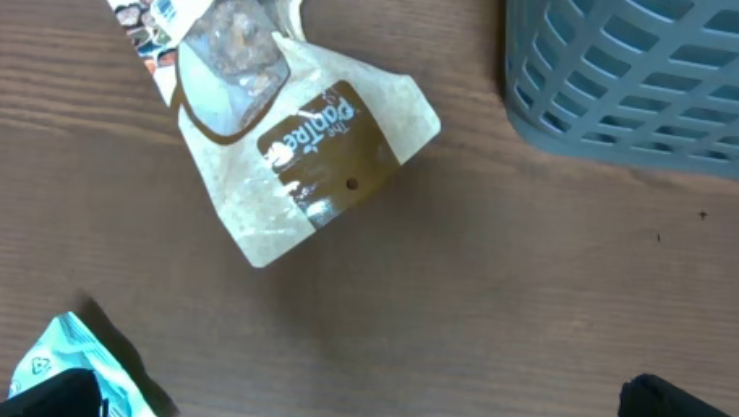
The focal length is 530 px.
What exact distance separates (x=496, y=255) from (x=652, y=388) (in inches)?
9.95

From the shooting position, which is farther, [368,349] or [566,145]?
[566,145]

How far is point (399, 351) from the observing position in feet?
1.02

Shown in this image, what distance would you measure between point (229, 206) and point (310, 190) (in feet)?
0.17

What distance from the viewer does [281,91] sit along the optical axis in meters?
0.32

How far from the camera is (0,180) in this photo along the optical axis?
326mm

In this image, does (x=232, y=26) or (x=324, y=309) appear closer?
(x=324, y=309)

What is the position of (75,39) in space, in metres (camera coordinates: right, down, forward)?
(-0.205, -0.118, 0.364)

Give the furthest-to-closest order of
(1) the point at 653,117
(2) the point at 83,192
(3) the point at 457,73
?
1. (3) the point at 457,73
2. (2) the point at 83,192
3. (1) the point at 653,117

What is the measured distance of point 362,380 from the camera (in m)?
0.30

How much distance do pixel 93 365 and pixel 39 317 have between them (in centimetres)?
5.8

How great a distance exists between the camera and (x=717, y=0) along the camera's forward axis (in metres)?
0.19

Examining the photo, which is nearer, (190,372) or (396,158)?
(190,372)

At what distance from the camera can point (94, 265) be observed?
1.028 ft

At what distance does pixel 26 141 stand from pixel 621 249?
1.288 ft

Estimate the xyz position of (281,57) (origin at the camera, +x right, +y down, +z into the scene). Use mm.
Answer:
(-54, -92, 323)

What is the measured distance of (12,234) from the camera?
315mm

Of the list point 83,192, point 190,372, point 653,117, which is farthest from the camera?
point 83,192

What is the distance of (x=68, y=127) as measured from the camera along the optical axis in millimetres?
341

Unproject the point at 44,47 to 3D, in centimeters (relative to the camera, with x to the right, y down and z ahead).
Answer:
(-22.5, -11.1, 36.0)

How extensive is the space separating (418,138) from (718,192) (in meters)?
0.21

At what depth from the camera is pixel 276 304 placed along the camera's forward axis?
0.31 m

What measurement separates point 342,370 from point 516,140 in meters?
0.19
